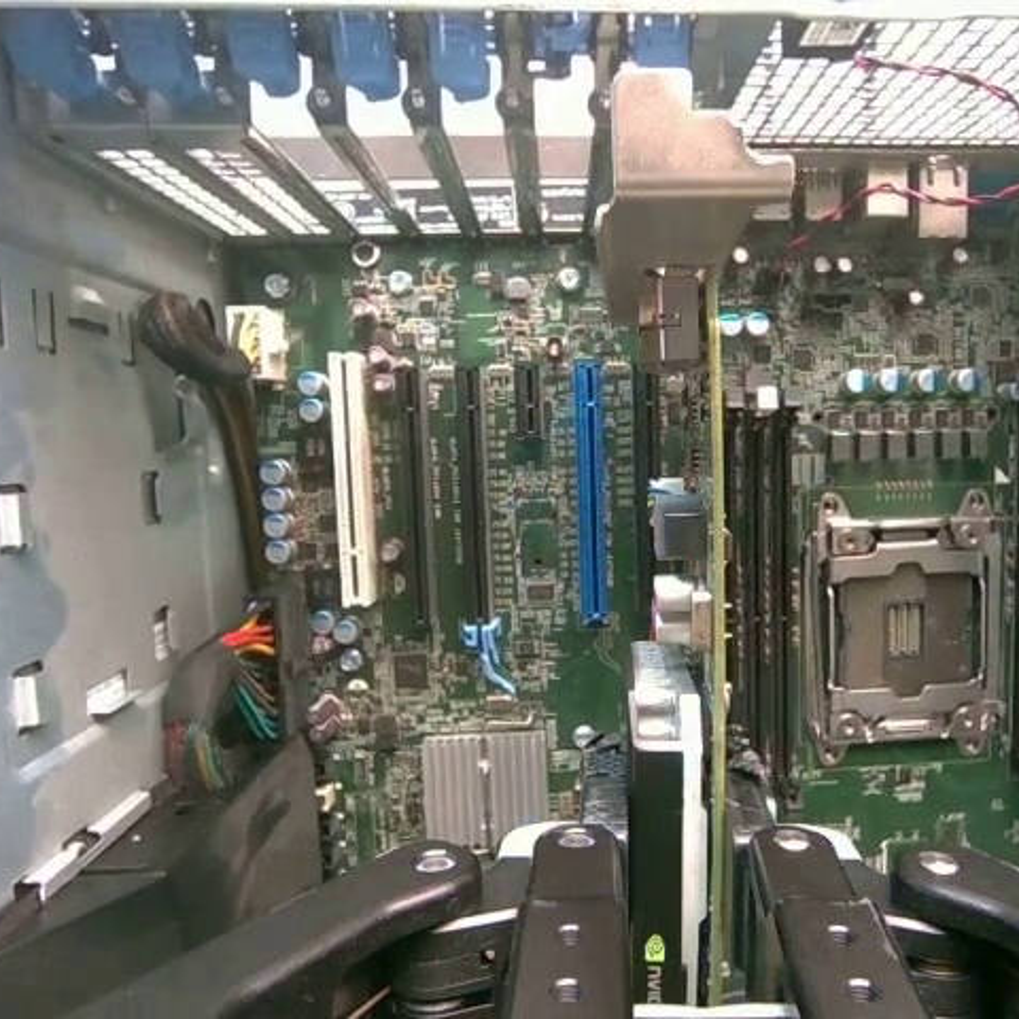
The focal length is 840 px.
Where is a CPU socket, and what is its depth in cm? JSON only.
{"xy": [901, 614], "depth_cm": 31.2}
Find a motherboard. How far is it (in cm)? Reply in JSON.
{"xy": [472, 446], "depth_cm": 29.3}
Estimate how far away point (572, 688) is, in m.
0.31
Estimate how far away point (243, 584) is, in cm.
29.0
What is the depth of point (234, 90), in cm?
17.6
